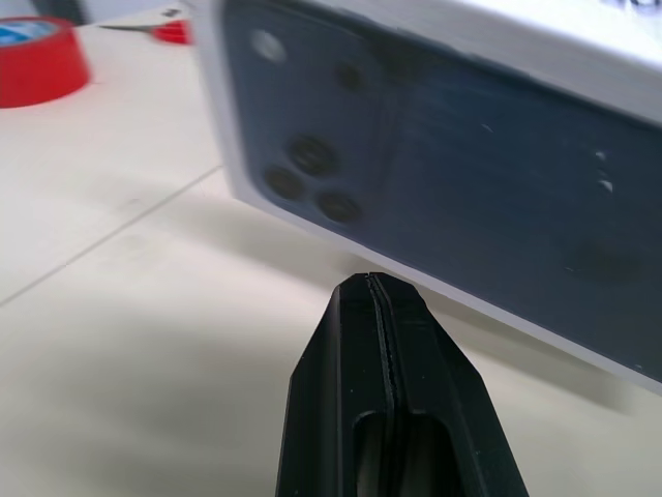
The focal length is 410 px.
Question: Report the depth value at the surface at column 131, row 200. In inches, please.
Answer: 10.6 in.

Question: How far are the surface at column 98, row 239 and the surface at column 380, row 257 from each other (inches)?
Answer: 7.3 in.

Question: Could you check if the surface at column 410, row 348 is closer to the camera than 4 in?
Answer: Yes.

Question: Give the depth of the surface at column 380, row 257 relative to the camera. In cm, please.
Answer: 14.3 cm.

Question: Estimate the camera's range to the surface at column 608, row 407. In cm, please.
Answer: 15.8 cm.

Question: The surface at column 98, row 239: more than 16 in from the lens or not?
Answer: No.

